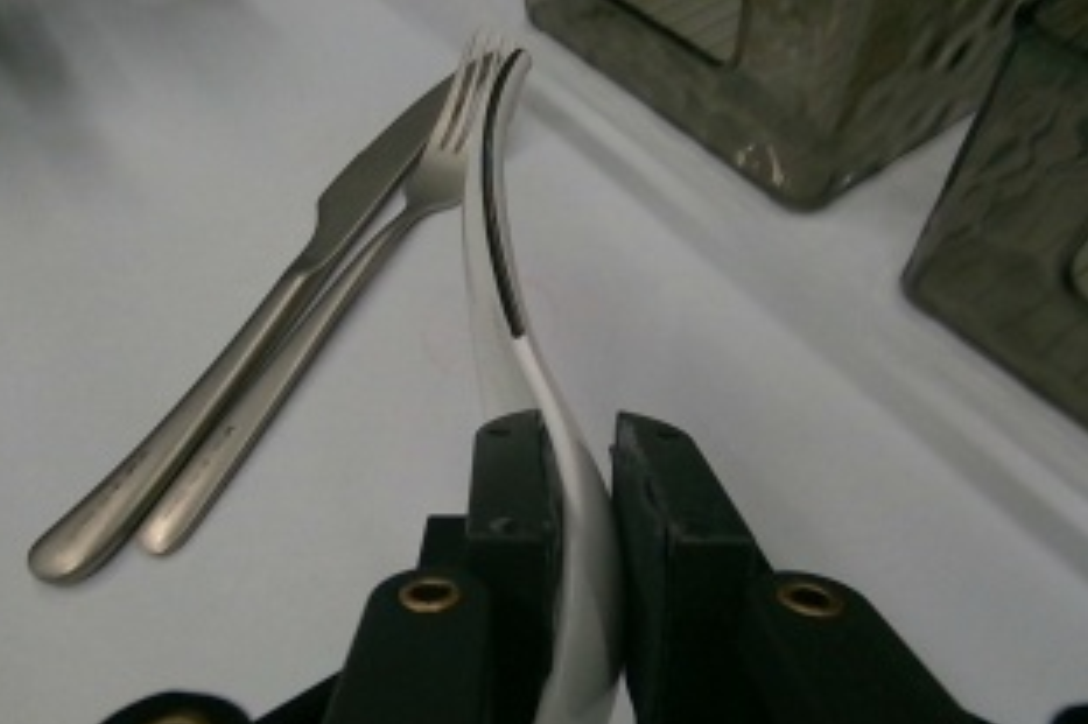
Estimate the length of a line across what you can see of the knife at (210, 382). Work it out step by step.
Actual size ~ 19.9 cm
Endpoints: (51, 578), (447, 93)
Size in pixels = sqrt((447 - 51)**2 + (578 - 93)**2) = 626 px
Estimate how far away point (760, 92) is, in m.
0.212
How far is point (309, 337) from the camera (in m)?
0.219
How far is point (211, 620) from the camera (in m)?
0.182
